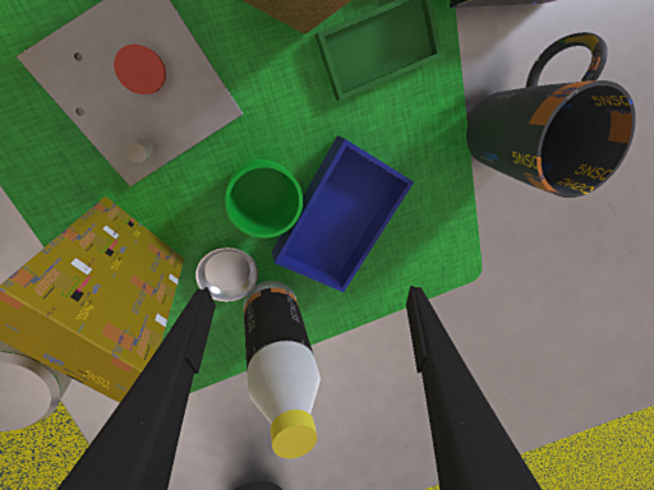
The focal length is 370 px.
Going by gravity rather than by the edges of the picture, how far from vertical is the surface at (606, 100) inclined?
Approximately 2°.
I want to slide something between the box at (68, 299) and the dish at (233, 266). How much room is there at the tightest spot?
Approximately 1.3 cm.
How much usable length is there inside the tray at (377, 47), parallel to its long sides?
Approximately 9.2 cm.
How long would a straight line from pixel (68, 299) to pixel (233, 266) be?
Approximately 17.4 cm.
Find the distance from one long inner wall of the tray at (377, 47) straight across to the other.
Approximately 4.6 cm.
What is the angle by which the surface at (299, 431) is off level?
Approximately 2°.
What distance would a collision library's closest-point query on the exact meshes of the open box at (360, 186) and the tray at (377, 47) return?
Approximately 3.1 cm.
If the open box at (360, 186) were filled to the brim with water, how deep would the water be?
Approximately 2.3 cm.
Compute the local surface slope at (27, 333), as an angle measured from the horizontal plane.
Approximately 0°.
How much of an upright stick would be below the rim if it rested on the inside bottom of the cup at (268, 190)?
Approximately 4.5 cm.
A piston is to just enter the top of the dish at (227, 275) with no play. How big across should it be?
Approximately 5.6 cm.
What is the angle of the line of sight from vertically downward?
Approximately 26°.
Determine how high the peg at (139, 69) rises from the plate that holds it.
Approximately 1.2 cm.
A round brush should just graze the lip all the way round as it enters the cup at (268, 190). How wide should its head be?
Approximately 5.7 cm.
